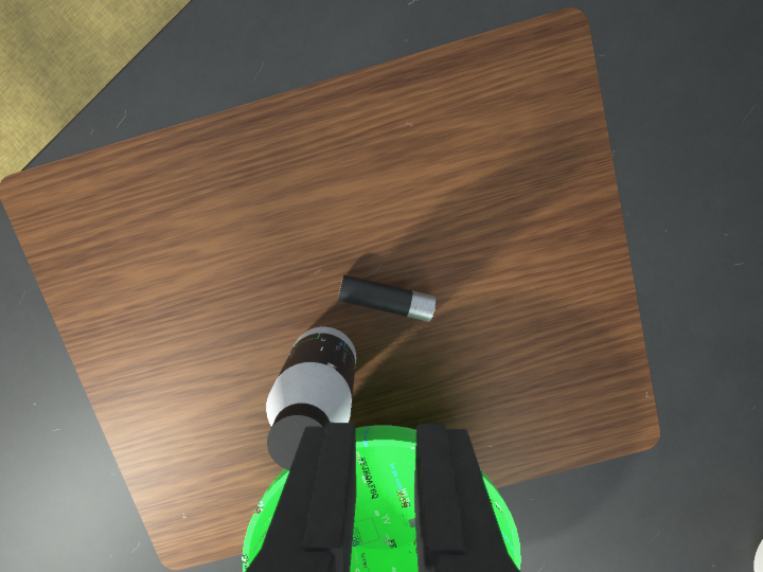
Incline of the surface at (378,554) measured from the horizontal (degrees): 45
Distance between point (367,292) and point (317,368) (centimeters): 7
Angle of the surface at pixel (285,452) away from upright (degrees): 90
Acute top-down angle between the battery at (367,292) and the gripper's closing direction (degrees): 13
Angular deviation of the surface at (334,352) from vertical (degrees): 0
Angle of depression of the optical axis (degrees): 78
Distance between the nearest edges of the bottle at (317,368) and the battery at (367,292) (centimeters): 2
